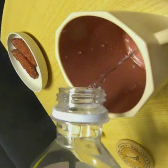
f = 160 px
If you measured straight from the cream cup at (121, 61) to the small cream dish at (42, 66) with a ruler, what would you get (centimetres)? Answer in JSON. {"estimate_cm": 25}
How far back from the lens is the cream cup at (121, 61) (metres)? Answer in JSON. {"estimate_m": 0.19}
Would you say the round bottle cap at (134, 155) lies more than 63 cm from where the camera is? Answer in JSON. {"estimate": false}
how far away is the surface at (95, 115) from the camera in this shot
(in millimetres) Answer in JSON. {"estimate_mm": 82}
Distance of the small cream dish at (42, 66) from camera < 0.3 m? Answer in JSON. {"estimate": false}
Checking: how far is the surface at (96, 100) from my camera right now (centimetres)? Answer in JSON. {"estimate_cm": 9}
